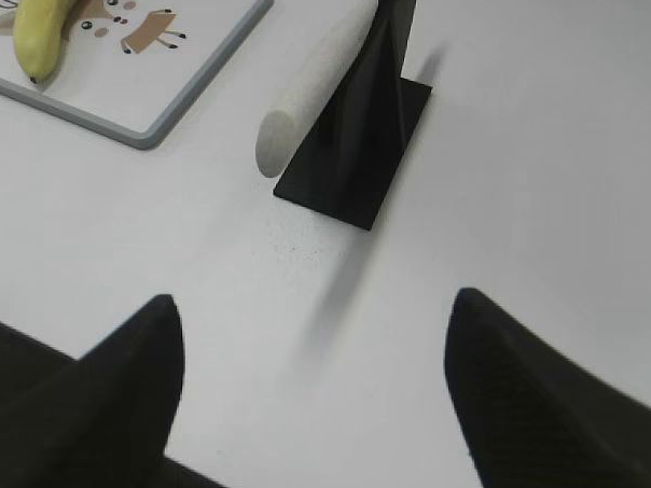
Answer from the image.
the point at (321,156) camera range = 33.0 cm.
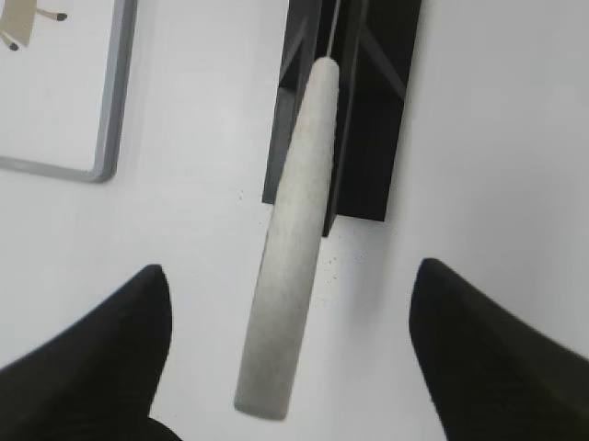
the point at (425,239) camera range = 28.1 cm.
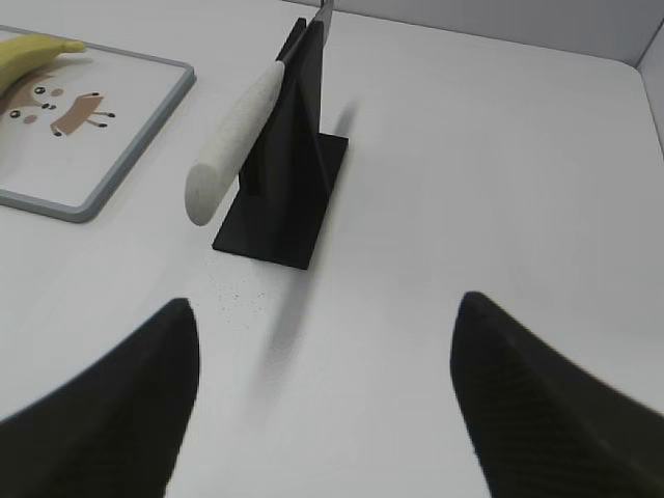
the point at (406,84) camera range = 55.6 cm.
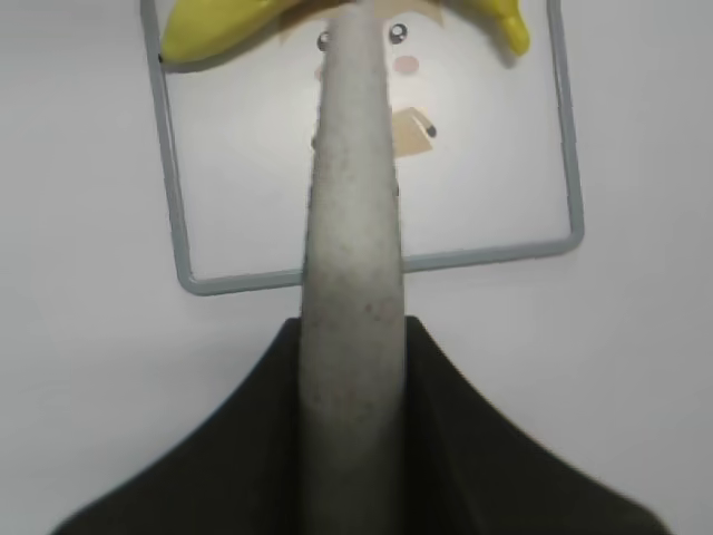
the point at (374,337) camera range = 8.8 cm.
